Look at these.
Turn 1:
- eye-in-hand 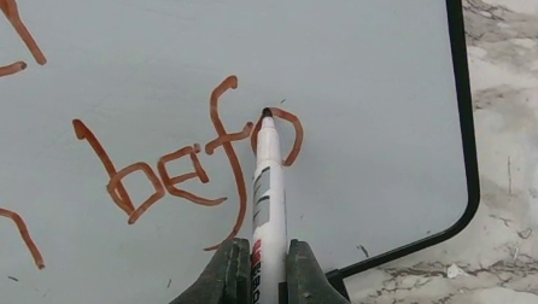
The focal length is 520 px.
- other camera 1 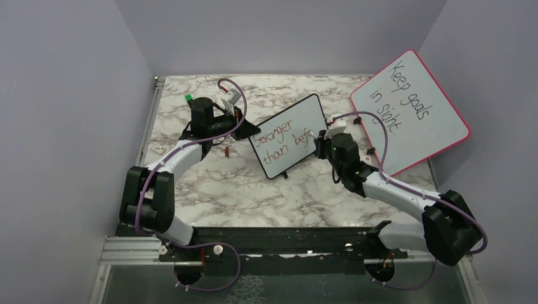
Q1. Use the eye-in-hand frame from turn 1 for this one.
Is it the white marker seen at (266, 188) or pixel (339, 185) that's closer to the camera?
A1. the white marker seen at (266, 188)

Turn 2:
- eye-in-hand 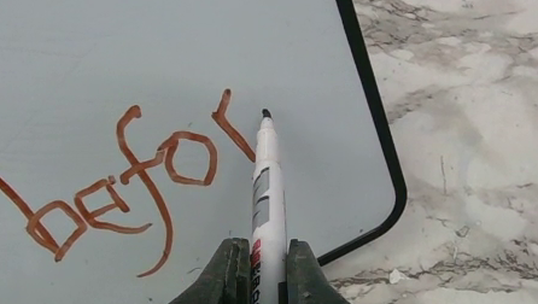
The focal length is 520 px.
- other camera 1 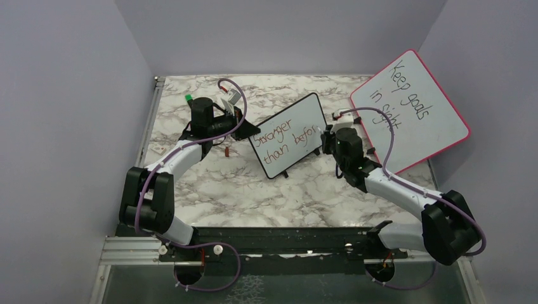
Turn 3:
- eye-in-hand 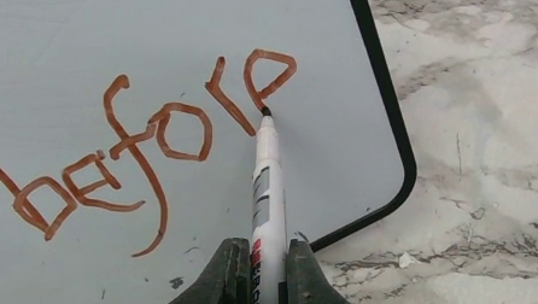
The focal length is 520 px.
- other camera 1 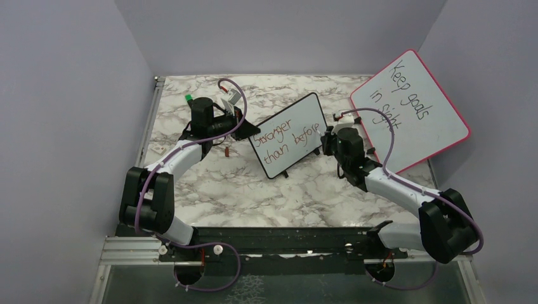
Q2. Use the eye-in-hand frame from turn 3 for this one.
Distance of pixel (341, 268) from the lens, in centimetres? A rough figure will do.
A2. 26 cm

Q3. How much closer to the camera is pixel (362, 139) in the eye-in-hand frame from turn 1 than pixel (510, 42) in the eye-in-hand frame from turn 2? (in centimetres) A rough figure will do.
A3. 10 cm

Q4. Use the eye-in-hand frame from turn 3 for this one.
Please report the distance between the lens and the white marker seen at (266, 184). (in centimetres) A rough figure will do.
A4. 16 cm

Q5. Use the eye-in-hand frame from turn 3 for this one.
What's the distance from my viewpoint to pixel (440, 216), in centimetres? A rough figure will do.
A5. 26 cm

